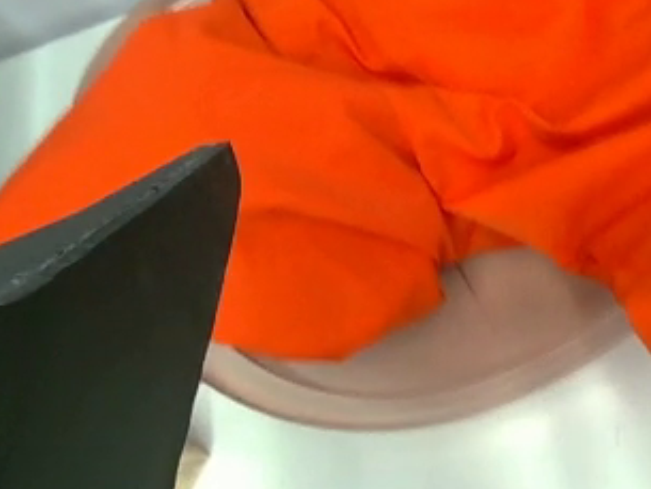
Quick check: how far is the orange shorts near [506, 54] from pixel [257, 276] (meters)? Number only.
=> 0.184
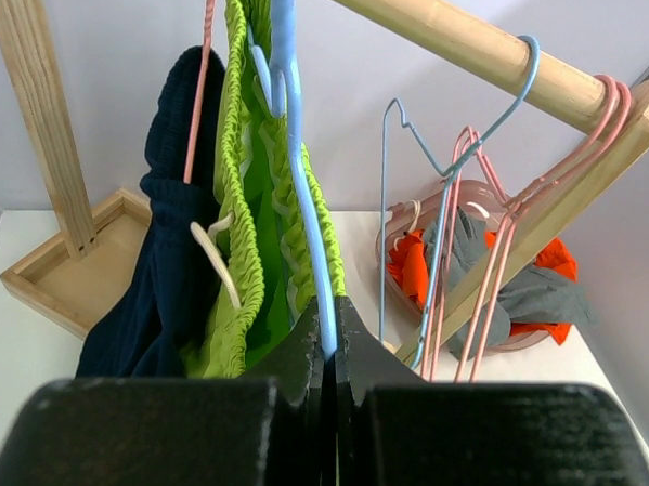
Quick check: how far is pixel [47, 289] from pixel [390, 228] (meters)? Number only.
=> 0.590
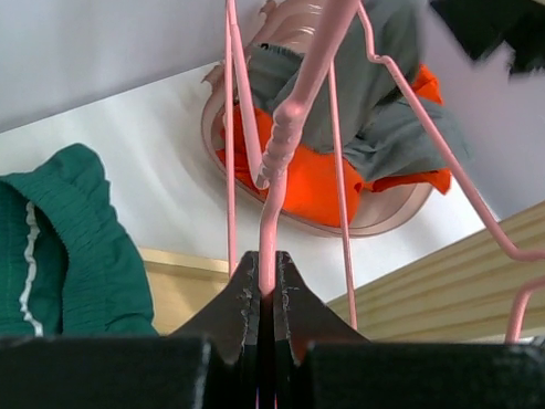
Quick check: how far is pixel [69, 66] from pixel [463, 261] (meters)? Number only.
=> 0.539
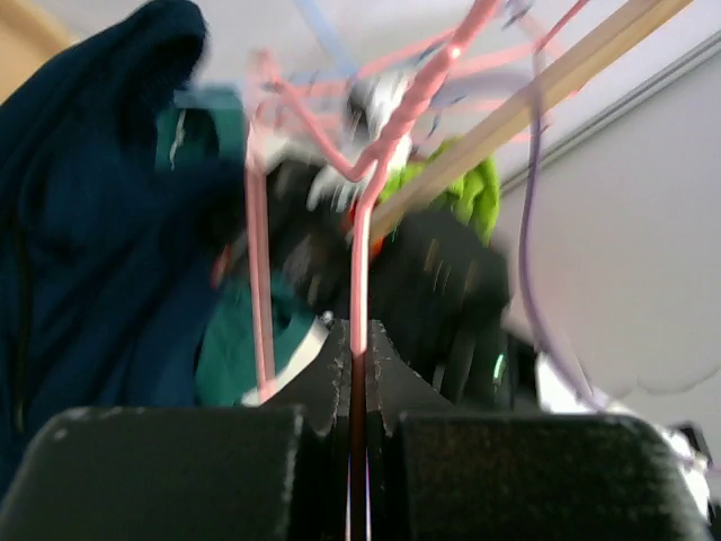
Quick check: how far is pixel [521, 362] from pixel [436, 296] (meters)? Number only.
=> 0.103
